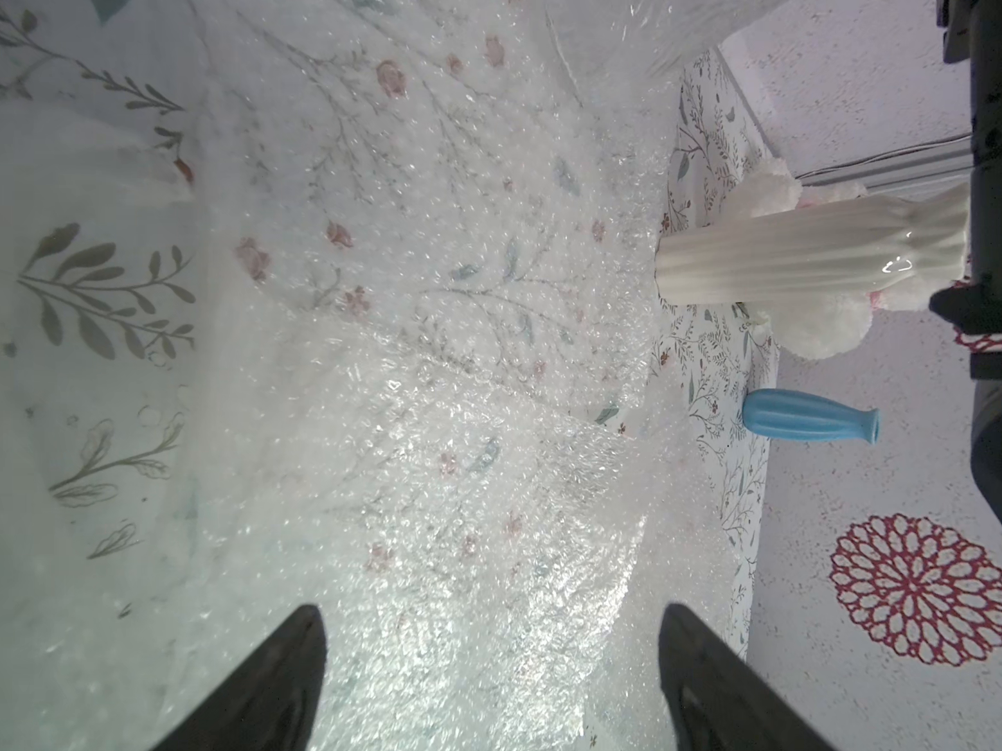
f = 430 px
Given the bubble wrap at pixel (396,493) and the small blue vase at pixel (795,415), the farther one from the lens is the small blue vase.
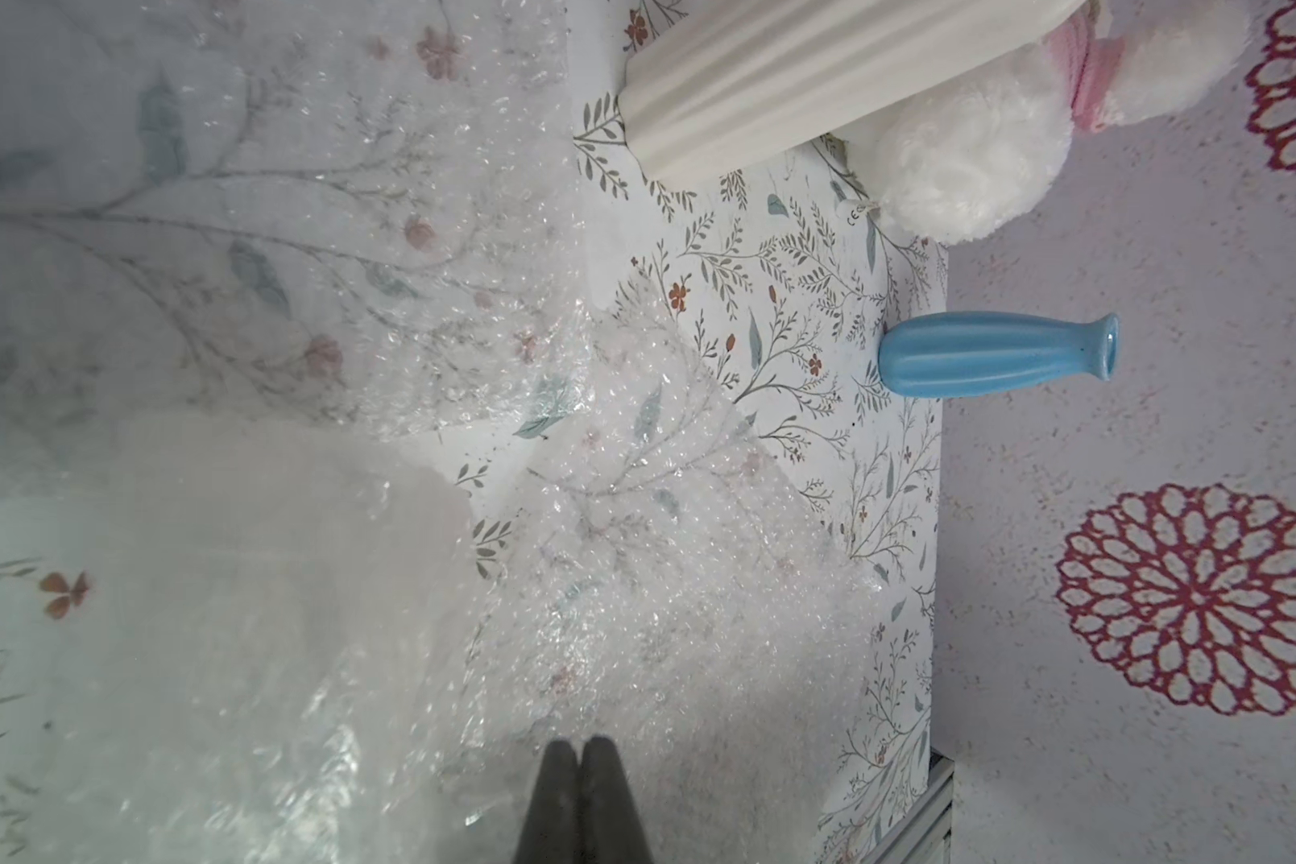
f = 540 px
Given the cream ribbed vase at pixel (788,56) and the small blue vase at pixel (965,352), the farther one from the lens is the small blue vase.
